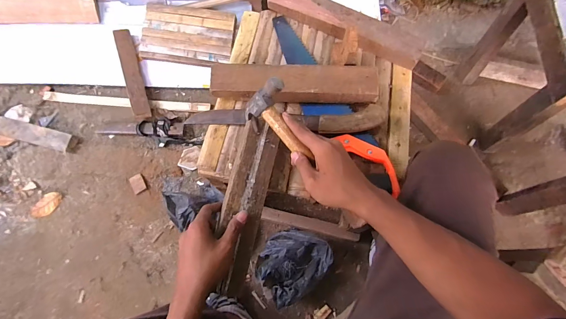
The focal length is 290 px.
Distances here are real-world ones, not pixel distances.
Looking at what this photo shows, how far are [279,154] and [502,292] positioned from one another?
1.169 feet

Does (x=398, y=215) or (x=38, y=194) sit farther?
(x=38, y=194)

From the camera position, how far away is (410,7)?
1.19m

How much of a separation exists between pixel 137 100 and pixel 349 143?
809mm

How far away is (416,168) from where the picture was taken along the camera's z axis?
441 mm

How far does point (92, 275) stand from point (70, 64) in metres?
0.80

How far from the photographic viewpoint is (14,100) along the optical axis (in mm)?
1132

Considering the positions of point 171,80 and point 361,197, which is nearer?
point 361,197

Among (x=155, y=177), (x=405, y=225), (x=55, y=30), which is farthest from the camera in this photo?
(x=55, y=30)

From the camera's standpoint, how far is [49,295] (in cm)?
86.6

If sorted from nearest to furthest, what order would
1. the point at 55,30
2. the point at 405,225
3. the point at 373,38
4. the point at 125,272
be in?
1. the point at 405,225
2. the point at 373,38
3. the point at 125,272
4. the point at 55,30

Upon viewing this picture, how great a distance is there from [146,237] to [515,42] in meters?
1.59

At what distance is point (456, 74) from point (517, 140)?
31.4 cm

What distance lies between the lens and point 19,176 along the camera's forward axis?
3.310ft

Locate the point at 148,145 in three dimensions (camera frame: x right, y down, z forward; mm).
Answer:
(-465, -47, 1001)

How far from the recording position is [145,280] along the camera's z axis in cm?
87.2

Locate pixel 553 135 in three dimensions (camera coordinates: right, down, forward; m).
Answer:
(1.012, -0.090, 1.087)

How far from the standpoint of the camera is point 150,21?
1059 mm

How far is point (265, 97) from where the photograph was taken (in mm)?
426

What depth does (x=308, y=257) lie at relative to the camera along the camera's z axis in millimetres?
827

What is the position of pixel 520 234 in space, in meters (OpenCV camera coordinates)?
(0.768, 0.243, 0.940)

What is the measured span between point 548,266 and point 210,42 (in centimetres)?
108.1

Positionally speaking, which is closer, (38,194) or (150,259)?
(150,259)
